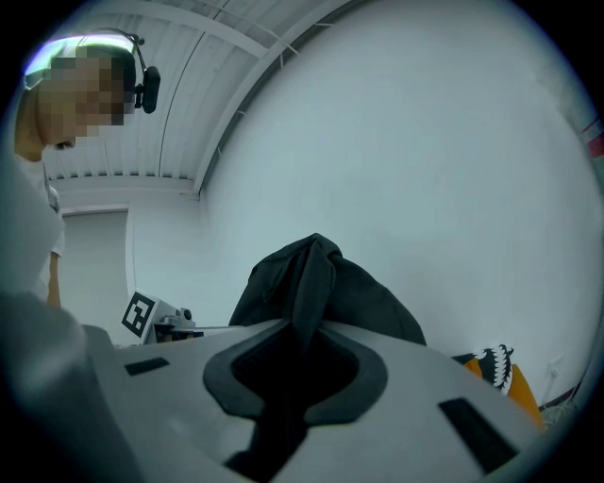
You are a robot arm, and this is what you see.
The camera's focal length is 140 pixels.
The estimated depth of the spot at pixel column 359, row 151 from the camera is 480 millimetres.
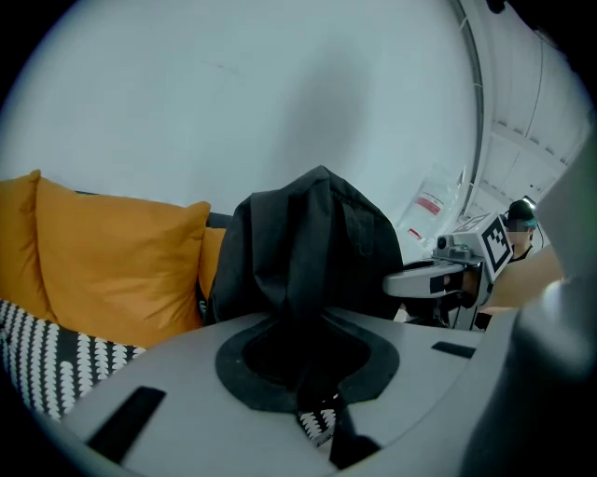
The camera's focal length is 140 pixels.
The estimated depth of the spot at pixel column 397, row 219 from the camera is 890 millimetres.
